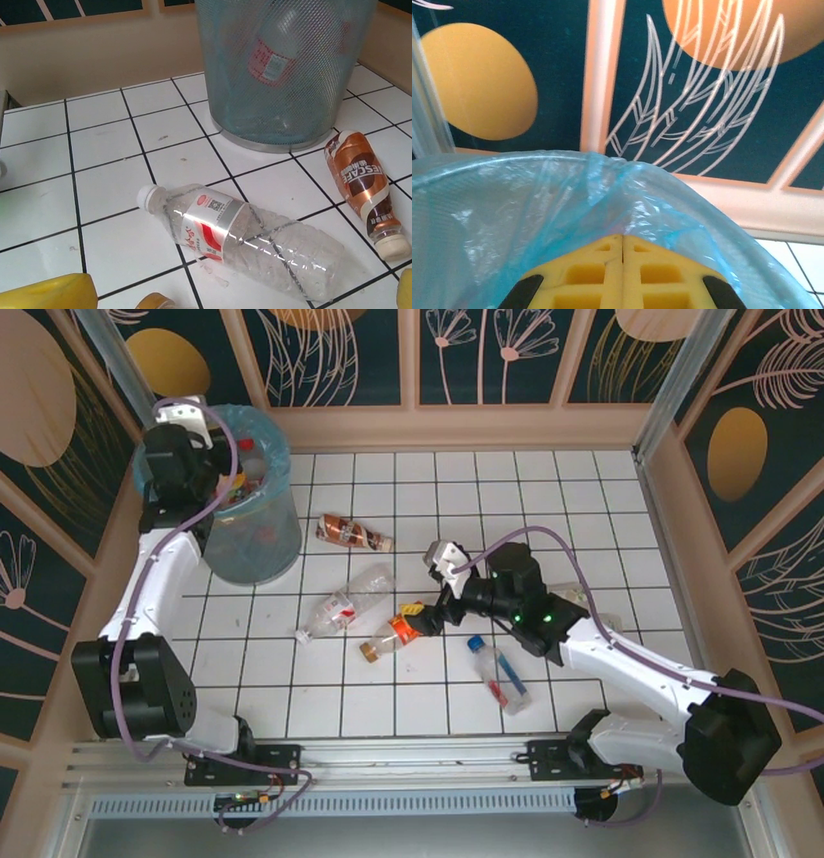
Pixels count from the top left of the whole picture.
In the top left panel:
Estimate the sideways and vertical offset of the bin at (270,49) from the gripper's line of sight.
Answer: Right 3.3 cm, then up 4.3 cm.
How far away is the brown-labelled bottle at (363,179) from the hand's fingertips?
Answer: About 30.0 cm.
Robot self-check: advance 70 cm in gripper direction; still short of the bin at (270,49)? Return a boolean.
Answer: False
